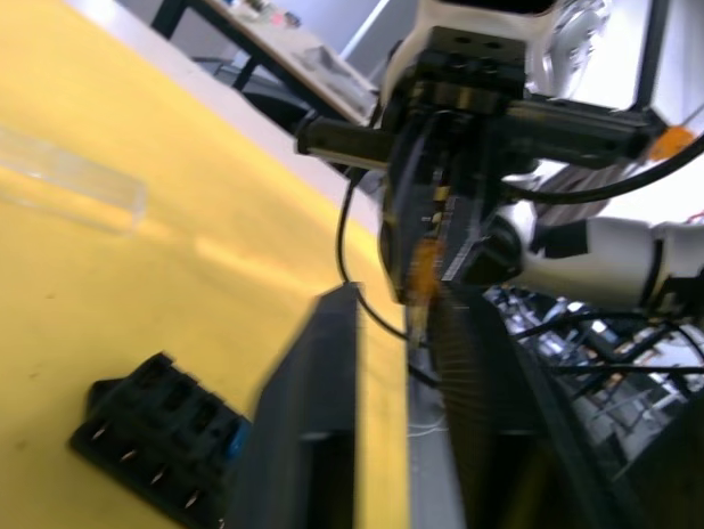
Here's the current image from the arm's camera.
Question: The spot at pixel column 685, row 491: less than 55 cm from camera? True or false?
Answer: True.

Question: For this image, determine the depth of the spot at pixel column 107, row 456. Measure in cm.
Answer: 17.3

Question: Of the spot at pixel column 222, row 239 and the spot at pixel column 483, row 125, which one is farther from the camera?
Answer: spot at pixel column 222, row 239

